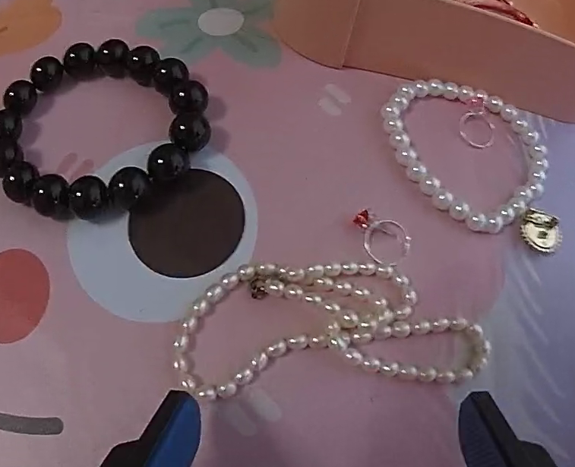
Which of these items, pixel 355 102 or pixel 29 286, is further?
pixel 355 102

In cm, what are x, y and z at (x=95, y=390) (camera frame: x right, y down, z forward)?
(-6.1, 4.8, 13.2)

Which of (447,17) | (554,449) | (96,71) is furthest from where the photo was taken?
(96,71)

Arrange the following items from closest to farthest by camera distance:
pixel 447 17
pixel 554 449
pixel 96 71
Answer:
1. pixel 554 449
2. pixel 447 17
3. pixel 96 71

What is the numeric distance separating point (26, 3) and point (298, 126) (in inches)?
6.85

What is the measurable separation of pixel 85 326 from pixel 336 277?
8.5cm

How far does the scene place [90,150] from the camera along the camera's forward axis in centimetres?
16.7

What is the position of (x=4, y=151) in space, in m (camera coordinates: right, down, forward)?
(-0.108, -0.033, 0.152)

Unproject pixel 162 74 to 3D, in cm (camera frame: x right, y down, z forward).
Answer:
(-4.9, -6.2, 17.0)

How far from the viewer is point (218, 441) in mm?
129

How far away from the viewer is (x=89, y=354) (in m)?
0.137

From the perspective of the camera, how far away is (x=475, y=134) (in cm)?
18.5

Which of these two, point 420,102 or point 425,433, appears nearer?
point 425,433

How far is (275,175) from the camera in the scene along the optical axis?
0.552ft

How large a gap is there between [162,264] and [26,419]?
0.230ft

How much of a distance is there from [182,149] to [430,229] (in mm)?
92

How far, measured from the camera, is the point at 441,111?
0.618 ft

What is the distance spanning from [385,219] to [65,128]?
0.429ft

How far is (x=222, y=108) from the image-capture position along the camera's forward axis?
17.9cm

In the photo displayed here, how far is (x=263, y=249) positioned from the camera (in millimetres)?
156

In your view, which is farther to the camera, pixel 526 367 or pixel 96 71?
pixel 96 71

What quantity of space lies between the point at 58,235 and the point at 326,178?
0.325 feet

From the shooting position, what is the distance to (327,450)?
0.427ft
